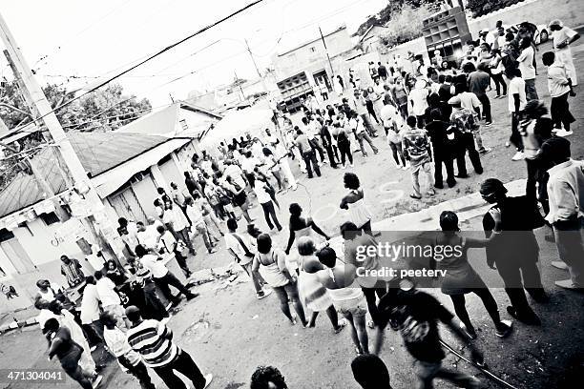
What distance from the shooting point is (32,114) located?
349 inches

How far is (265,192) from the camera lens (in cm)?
869

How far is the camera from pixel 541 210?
5.84 meters

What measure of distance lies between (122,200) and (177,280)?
8.21 metres

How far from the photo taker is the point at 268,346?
5535 mm

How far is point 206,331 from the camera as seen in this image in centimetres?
667

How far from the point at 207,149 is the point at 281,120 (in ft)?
28.9

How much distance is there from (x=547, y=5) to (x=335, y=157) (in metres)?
15.0

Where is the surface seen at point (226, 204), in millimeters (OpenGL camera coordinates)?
(-1975, -303, -10578)

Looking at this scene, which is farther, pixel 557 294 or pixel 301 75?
pixel 301 75

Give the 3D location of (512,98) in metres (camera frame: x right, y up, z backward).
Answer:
(4.77, 2.07, -7.57)

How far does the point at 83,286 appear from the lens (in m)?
9.55

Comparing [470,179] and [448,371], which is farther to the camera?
[470,179]

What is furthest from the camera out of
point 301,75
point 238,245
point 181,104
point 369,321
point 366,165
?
point 301,75

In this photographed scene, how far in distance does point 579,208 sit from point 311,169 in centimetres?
903

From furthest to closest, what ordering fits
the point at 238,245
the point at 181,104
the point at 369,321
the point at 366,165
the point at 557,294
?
the point at 181,104
the point at 366,165
the point at 238,245
the point at 369,321
the point at 557,294

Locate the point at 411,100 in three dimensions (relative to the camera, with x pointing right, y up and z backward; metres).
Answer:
(3.83, 3.01, -11.20)

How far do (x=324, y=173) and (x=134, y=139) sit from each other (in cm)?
1135

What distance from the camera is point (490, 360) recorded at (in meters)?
3.83

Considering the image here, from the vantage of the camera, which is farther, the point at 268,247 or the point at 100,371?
the point at 100,371

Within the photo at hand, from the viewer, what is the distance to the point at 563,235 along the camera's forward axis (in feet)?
12.5

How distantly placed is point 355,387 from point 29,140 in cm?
1795

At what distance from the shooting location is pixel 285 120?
16953 millimetres
